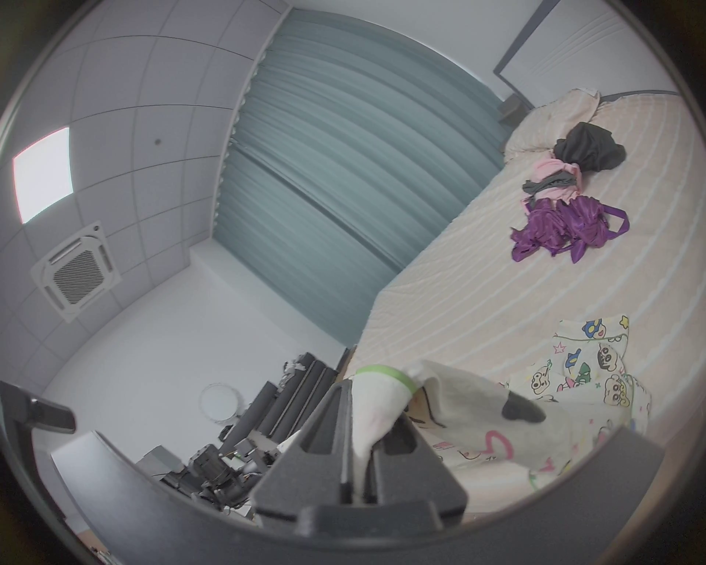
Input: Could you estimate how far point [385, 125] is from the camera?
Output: 4.1 ft.
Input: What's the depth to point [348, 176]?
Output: 5.2 ft.
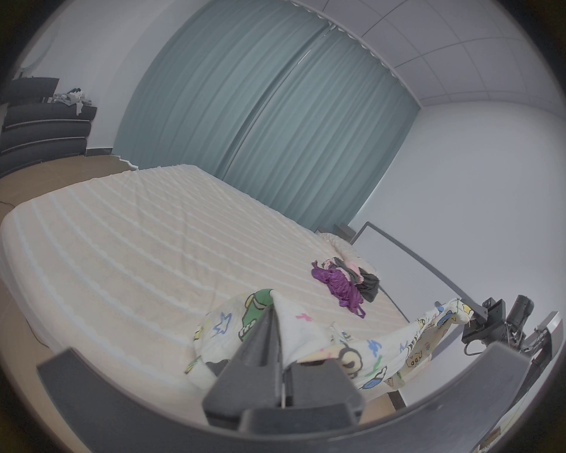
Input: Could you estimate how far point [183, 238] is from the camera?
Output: 1.4 ft.
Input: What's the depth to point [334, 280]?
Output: 2.4 ft.
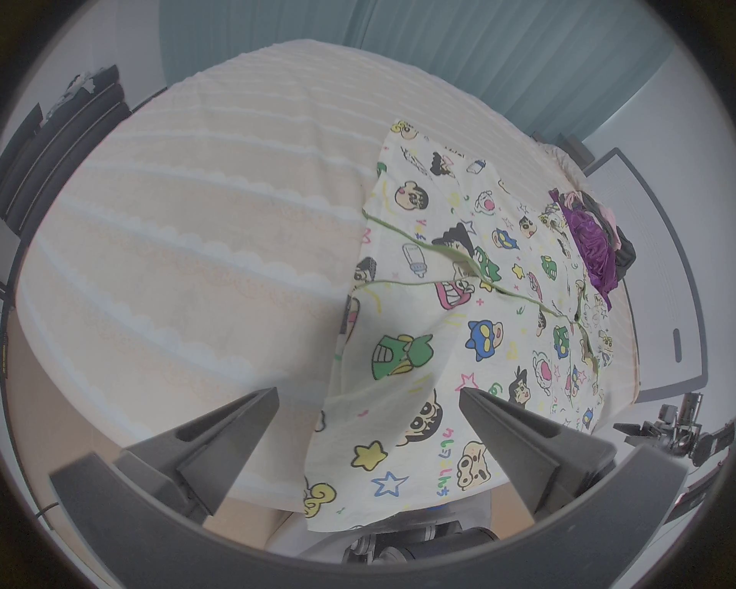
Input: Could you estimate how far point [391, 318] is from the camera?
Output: 0.5 ft.
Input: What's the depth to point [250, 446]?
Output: 0.2 ft.
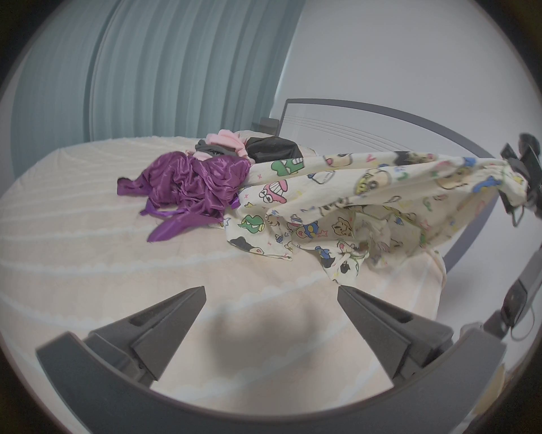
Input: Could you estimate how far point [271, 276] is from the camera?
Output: 0.7 ft.
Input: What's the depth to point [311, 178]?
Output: 0.6 ft.
